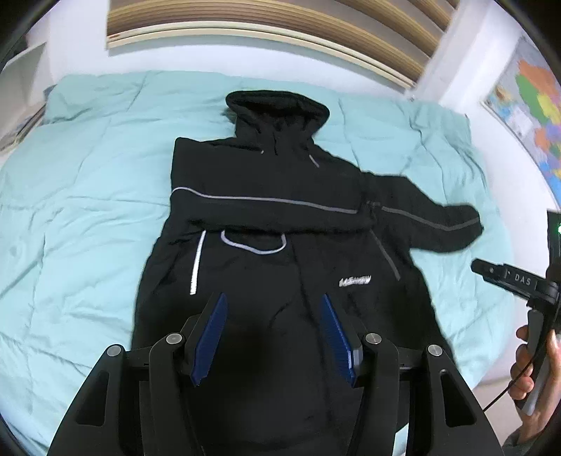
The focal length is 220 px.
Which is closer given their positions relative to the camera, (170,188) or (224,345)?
(224,345)

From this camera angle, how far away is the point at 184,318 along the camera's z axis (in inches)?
9.60

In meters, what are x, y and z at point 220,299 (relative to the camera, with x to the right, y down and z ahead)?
(-0.028, 0.030, 0.105)

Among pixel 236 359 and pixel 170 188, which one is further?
pixel 170 188

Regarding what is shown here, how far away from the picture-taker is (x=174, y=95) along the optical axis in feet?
1.66

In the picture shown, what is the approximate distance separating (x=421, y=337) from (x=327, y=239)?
0.896 feet

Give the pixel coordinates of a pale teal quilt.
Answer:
(87,182)

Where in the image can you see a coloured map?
(529, 116)

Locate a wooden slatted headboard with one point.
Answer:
(245, 21)

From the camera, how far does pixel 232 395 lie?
20.5 cm

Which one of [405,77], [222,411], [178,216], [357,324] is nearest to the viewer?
[357,324]

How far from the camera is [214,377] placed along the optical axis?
214 millimetres

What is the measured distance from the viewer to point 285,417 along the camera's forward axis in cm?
20.2

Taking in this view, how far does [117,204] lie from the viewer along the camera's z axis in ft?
1.03

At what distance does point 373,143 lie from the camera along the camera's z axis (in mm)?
656

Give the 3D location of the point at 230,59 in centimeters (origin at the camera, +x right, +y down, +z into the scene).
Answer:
(-17.3, -67.8, 58.3)

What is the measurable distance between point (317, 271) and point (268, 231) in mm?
107

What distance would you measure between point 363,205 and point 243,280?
32.9cm

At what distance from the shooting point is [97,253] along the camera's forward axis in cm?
25.5

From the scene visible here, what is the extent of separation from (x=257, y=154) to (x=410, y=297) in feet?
1.47
